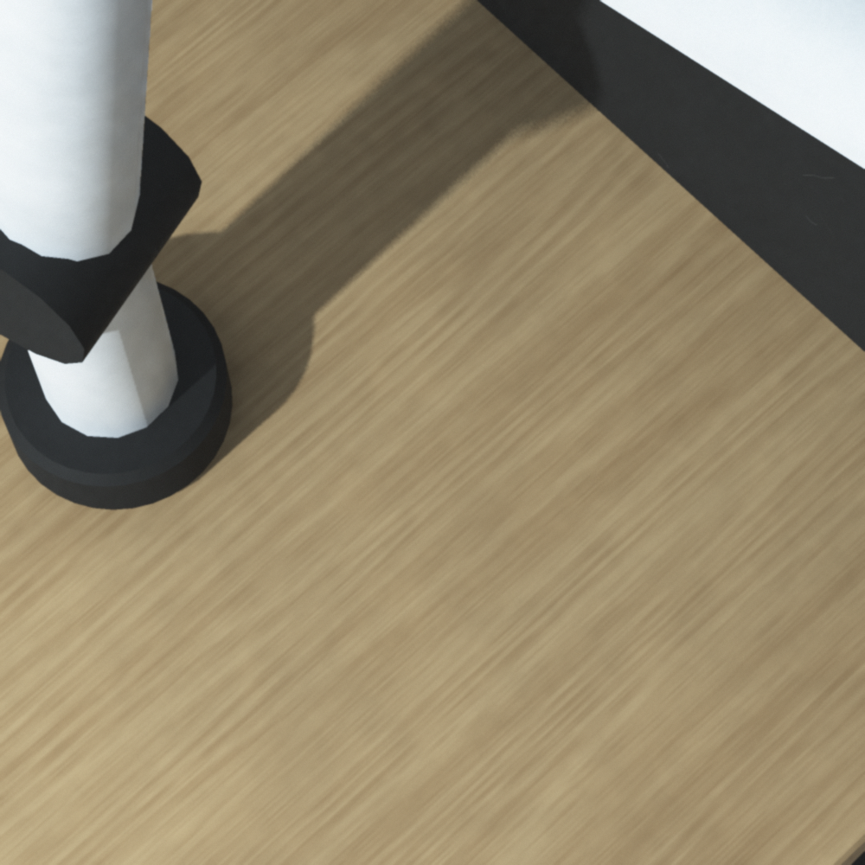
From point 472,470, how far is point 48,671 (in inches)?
7.82

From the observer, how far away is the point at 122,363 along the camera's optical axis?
46.13 inches

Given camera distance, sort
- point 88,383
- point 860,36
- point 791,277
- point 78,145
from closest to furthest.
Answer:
point 860,36, point 78,145, point 88,383, point 791,277

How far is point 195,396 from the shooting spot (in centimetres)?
123.9

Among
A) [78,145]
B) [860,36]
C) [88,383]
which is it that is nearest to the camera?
[860,36]

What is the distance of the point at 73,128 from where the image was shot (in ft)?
3.14

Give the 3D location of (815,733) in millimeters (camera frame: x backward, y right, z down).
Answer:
(-1212, 157, 124)

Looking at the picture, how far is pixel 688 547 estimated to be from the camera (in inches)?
48.99

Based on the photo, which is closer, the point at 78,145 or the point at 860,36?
the point at 860,36

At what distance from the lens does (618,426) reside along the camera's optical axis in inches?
49.86

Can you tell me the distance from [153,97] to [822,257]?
12.36 inches

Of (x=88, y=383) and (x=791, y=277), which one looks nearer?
(x=88, y=383)

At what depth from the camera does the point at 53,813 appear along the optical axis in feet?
3.96

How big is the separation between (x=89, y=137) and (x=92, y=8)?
0.10 metres

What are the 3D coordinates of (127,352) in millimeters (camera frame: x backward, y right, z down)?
(-1166, -120, -32)

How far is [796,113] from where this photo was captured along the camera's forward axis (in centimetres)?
67.7

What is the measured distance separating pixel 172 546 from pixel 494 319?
172 millimetres

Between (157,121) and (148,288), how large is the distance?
0.20 metres

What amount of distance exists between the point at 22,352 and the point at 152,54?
173 millimetres

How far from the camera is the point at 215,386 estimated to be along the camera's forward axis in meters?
1.24

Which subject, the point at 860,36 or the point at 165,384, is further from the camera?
the point at 165,384

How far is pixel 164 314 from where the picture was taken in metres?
1.25

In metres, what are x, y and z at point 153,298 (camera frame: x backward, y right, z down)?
(-1.163, -0.110, -0.053)
